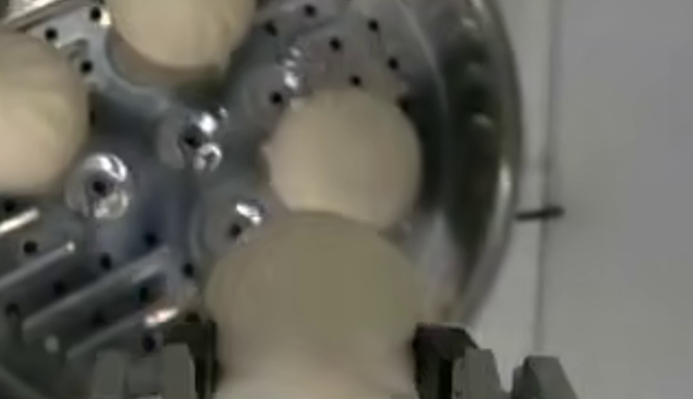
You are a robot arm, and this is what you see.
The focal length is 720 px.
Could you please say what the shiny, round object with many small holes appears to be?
It appears to be a metal steamer tray.
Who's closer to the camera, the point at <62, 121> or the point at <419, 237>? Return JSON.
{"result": "point at <62, 121>"}
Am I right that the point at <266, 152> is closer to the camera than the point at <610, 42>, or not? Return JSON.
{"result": true}
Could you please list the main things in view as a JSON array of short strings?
["pale round buns", "perforated metal steamer tray", "gripper jaws", "light-colored surface"]
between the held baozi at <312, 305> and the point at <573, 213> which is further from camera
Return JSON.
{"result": "point at <573, 213>"}
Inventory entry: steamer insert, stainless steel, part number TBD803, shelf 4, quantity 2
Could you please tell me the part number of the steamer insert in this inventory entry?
Part number TBD803
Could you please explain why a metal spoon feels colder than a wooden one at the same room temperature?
Metal conducts heat away from your hand faster than wood does.
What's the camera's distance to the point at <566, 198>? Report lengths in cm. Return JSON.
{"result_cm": 55.8}
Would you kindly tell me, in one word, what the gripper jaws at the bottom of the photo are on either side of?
Bun
